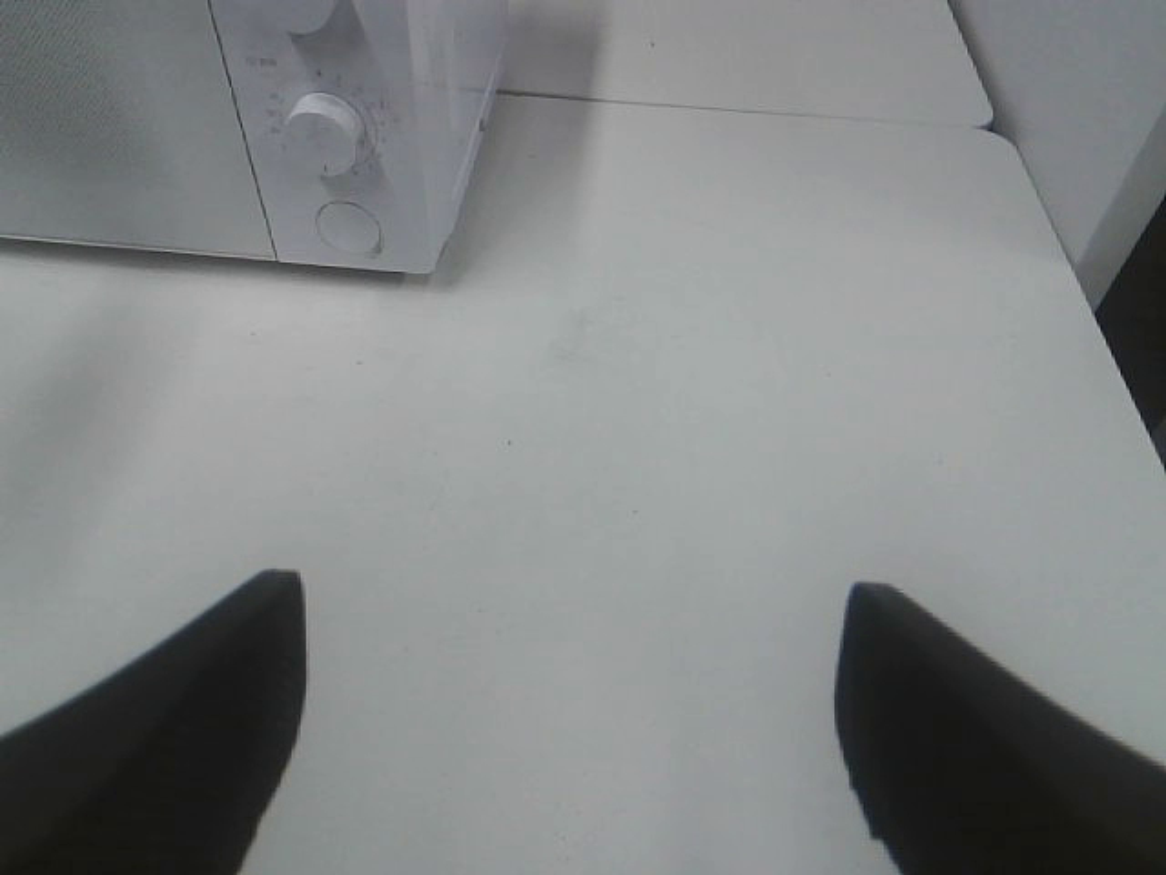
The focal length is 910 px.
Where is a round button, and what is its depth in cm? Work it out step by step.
Position in the image: (350, 228)
Edge pixels: (317, 227), (379, 227)
Size in the image = 379 - 317 = 62 px
Real size ≈ 3.6 cm
Depth = focal length × real size / size in the image = 910 × 3.6 / 62 = 52.8 cm
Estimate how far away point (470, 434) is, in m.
0.473
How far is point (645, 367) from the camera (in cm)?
51.1
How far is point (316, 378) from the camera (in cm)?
49.7
